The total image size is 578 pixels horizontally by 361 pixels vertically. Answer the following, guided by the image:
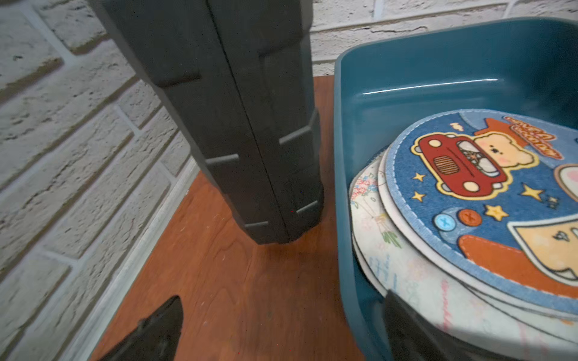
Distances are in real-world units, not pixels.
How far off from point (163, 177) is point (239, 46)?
0.301 metres

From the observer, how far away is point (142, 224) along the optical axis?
29.0cm

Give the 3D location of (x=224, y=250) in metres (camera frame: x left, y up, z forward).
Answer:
(0.066, -0.067, 0.221)

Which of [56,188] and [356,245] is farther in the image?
[56,188]

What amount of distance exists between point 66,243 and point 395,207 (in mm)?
330

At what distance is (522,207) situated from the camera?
0.146m

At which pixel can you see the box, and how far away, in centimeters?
(244, 124), 9.1 centimeters

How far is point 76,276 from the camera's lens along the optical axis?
0.737 feet

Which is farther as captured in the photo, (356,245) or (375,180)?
(375,180)

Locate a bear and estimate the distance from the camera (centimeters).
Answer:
[504, 150], 17.7 centimeters

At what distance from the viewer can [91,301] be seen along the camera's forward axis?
0.782 feet

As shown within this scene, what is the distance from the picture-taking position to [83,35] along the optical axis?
8.37 inches

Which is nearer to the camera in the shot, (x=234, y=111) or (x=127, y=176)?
(x=234, y=111)

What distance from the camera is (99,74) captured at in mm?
229

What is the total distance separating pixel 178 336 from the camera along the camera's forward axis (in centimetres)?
8.9

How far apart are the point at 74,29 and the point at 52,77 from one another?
0.054 metres

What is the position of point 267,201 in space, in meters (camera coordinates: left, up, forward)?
(0.012, -0.010, 0.133)

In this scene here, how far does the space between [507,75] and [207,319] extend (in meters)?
0.445

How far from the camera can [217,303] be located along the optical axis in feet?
0.619
